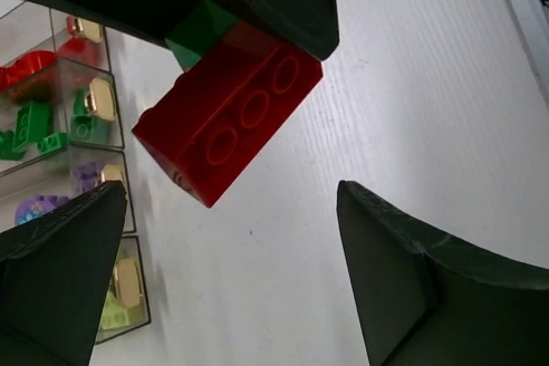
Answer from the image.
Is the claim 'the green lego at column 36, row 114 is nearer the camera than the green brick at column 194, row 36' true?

No

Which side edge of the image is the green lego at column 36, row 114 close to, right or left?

Left

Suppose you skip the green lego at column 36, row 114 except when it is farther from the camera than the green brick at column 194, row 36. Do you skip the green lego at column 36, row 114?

No

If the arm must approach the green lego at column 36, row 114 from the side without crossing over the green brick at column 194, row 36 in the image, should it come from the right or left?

Left

